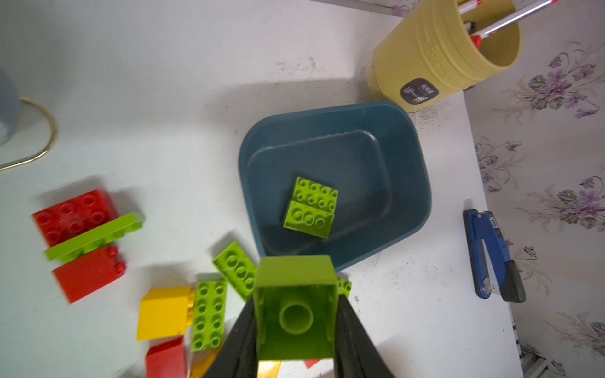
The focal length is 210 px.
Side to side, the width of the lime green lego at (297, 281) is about 3.3cm.
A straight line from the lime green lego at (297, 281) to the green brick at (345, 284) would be 23.4cm long.
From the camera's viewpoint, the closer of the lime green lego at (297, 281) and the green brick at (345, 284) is the lime green lego.
